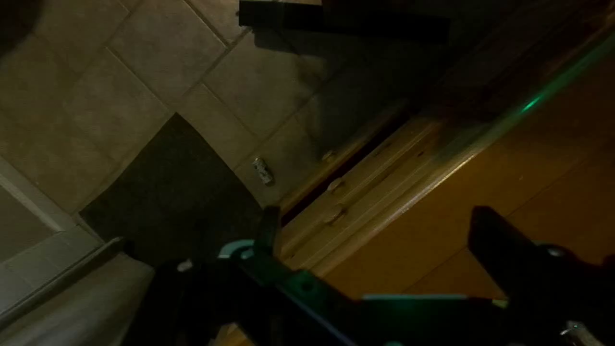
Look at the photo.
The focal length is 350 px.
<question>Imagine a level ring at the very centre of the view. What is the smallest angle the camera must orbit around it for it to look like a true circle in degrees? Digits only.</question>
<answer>15</answer>
